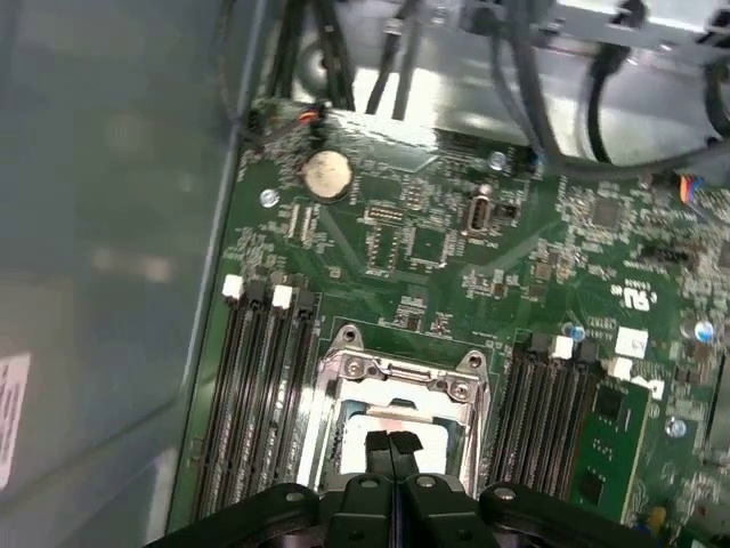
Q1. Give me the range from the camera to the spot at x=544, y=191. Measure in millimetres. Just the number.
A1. 197

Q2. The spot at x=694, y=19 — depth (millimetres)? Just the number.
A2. 115

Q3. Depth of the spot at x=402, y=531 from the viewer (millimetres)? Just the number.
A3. 111

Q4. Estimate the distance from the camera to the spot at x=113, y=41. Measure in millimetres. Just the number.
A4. 101

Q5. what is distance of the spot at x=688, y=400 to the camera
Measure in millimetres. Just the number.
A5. 197

